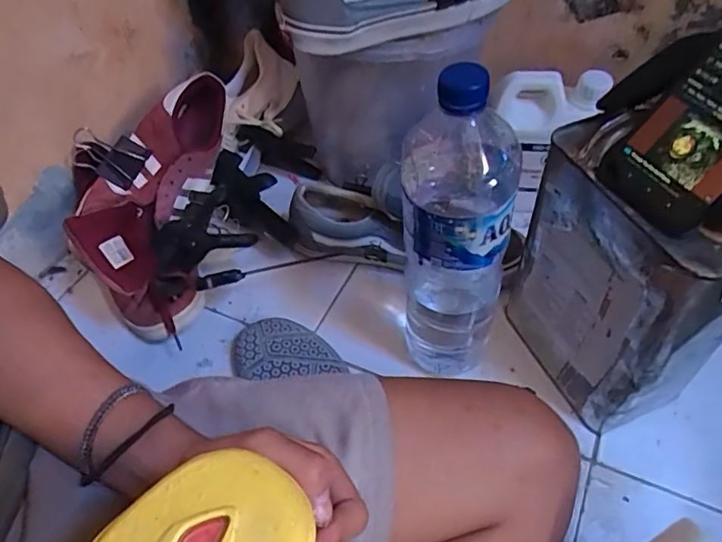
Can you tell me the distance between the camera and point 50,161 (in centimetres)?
63.7

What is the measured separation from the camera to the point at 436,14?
538mm

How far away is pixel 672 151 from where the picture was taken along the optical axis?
37.5cm

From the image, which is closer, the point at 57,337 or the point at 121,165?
the point at 57,337

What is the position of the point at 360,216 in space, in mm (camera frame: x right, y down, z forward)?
(0, -65, 656)

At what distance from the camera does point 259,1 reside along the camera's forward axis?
763mm

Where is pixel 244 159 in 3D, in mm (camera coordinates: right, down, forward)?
(-149, -143, 702)

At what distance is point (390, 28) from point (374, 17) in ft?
0.070

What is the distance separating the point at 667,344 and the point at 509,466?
0.510 feet

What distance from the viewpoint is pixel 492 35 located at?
0.756 metres

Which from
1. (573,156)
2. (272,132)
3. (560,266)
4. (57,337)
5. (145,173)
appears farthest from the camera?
(272,132)

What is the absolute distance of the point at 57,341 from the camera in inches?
14.33

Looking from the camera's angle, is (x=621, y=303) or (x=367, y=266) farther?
(x=367, y=266)

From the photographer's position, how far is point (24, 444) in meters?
0.363

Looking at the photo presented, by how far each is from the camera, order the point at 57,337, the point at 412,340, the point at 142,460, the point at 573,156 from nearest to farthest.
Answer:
the point at 142,460, the point at 57,337, the point at 573,156, the point at 412,340

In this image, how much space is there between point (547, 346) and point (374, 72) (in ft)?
1.167

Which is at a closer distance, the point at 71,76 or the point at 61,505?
the point at 61,505

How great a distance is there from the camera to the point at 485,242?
0.402 meters

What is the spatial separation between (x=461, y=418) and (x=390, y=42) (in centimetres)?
37.7

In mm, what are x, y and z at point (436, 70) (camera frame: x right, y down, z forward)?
(75, -200, 549)

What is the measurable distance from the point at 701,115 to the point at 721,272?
0.350ft

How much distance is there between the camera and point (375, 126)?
74.1 cm

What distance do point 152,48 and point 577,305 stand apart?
0.610 metres
